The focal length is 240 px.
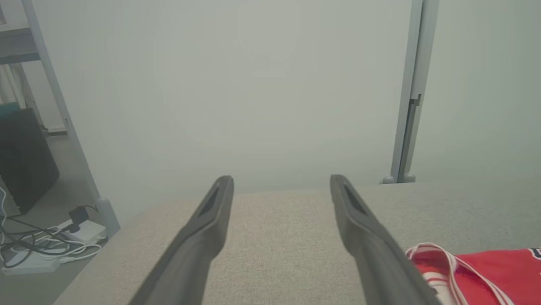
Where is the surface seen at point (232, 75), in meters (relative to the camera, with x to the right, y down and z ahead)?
(-0.105, -0.214, 0.689)

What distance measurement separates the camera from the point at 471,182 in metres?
0.475

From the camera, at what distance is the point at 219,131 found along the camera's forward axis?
2.436 feet

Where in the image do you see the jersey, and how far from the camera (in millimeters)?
(514,282), 213 millimeters

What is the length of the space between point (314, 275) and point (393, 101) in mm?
609

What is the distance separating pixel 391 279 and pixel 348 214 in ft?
0.084

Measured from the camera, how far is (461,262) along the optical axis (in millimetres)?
230

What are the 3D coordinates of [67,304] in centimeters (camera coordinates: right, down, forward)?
(-26.0, 19.5, 30.1)

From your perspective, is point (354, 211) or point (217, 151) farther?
point (217, 151)

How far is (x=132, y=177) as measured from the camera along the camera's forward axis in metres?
0.797

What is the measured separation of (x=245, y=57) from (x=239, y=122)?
0.180m

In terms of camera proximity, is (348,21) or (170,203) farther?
(348,21)

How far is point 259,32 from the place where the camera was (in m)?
0.653

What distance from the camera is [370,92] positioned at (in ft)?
2.297

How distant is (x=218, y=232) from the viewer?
0.261ft

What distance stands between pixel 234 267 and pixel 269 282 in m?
0.055

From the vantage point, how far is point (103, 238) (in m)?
1.086

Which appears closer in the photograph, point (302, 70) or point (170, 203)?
point (170, 203)
